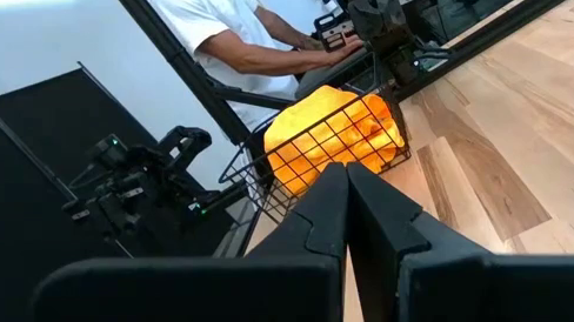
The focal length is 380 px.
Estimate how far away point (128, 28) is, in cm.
290.8
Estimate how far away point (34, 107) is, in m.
2.32
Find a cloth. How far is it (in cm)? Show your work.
Position in the image: (367, 141)
Edges: (267, 152), (392, 117)
Apparent size = sqrt((392 - 267)**2 + (152 - 117)**2) = 130 px
Physical size ~ 17.9 cm
Distance = focal length * physical size / apparent size = 380 * 17.9 / 130 = 52.3 cm
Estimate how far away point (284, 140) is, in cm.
54.1
